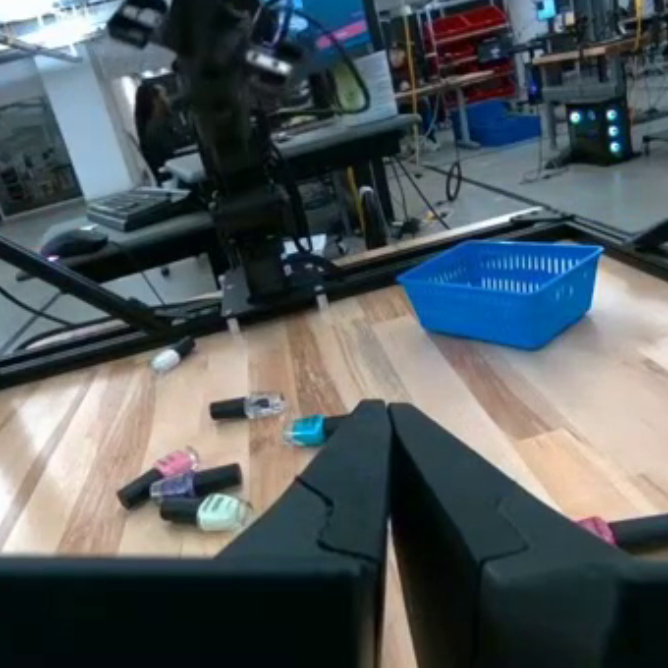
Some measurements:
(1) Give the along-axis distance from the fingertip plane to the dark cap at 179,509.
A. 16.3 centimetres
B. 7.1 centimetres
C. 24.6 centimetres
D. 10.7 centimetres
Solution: C. 24.6 centimetres
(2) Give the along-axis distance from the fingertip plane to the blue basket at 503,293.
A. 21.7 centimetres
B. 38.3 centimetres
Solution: B. 38.3 centimetres
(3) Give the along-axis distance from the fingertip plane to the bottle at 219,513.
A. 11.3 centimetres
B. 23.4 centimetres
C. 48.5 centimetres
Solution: B. 23.4 centimetres
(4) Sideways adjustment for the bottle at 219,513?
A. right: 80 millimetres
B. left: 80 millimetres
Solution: B. left: 80 millimetres
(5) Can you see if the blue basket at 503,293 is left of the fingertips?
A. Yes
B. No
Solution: B. No
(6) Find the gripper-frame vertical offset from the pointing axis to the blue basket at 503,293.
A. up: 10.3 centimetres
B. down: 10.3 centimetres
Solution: B. down: 10.3 centimetres
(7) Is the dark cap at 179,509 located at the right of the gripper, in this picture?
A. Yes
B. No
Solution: B. No
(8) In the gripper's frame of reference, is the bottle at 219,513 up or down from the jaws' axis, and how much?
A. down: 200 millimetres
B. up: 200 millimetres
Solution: A. down: 200 millimetres
